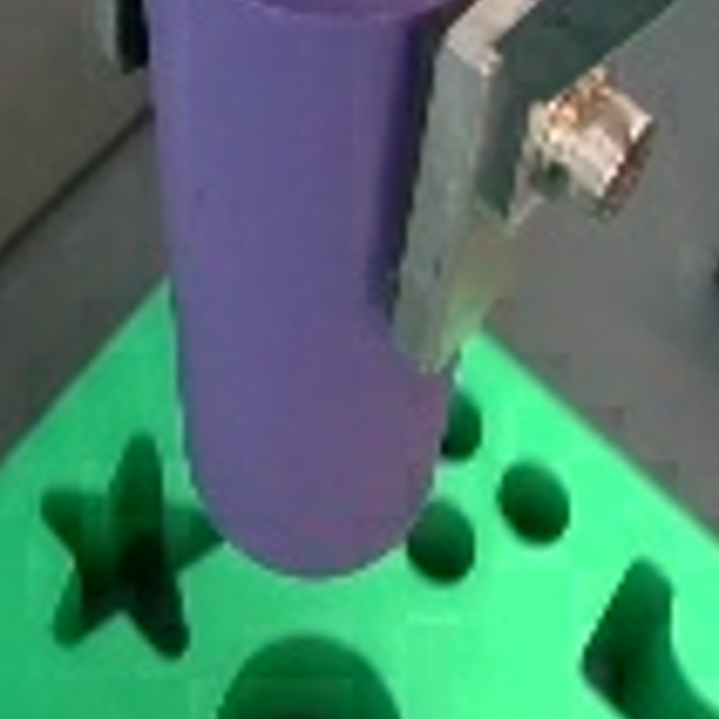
At what distance from the camera does the spot at pixel column 396, row 240 appear?
Options: 14.3 centimeters | 9.6 centimeters | 21.2 centimeters
14.3 centimeters
At what distance from the camera does the spot at pixel column 457, row 213 appear?
Options: 27.8 centimeters | 12.8 centimeters
12.8 centimeters
At what distance from the camera does the spot at pixel column 505, row 546 appear?
Options: 22.2 centimeters | 32.3 centimeters
32.3 centimeters
At what distance from the camera does the spot at pixel column 437, row 702 appear?
Options: 63.7 centimeters | 29.8 centimeters
29.8 centimeters
